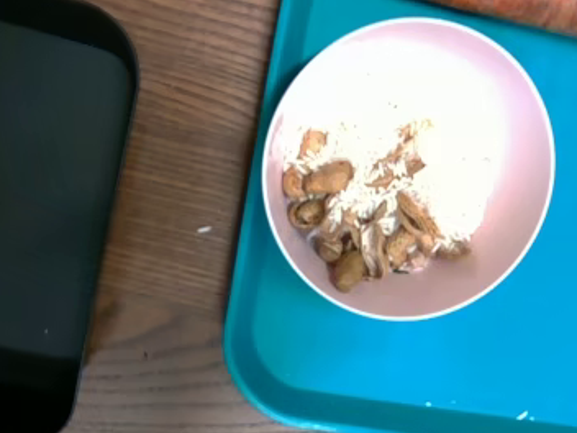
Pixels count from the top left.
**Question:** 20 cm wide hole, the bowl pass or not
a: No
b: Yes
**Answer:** b

